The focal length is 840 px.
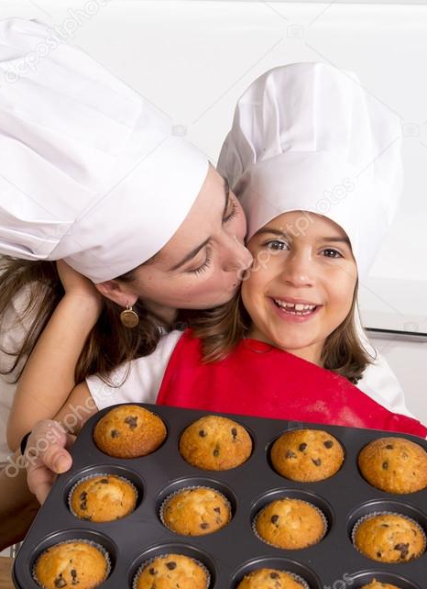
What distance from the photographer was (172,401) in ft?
4.21

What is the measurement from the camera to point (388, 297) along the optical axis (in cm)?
231

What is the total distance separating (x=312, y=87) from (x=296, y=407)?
19.2 inches

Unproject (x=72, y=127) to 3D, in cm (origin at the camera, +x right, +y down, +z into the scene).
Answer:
(-18, -21, 105)

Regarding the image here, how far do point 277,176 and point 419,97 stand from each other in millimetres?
1511

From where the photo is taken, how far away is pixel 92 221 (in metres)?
1.11

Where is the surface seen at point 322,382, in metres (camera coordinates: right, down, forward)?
(0.16, 0.13, 1.22)

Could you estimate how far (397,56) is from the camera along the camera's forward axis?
101 inches

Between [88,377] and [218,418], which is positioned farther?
[88,377]

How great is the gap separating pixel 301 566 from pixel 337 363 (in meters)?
0.53

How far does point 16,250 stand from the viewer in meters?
1.15

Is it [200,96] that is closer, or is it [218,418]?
[218,418]

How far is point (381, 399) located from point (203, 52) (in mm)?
1676

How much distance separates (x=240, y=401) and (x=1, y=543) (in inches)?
19.7

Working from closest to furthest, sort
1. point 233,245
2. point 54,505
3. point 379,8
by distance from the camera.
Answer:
point 54,505 → point 233,245 → point 379,8

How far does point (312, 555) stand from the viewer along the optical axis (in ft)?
2.99

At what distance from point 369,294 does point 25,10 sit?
152 centimetres

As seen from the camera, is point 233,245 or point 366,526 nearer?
point 366,526

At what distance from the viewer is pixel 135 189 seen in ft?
3.62

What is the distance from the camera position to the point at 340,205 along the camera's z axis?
1.22 meters

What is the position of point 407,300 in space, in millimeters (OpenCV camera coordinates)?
(527, 16, 2267)

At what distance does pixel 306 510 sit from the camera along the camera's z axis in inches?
38.8

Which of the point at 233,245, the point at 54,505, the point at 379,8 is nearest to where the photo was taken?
the point at 54,505
